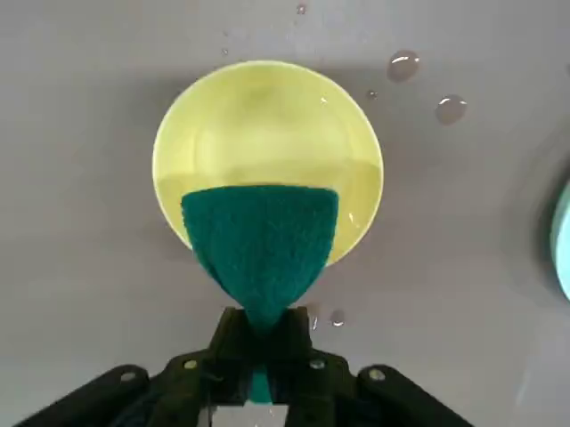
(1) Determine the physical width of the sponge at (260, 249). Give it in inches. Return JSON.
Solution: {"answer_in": 1.9}
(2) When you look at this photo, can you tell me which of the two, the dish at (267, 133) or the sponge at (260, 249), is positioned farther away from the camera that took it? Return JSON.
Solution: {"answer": "dish"}
